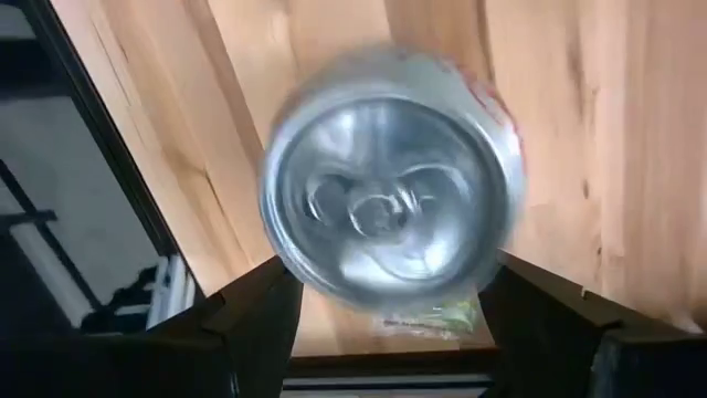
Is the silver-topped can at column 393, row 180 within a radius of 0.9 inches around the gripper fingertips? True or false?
False.
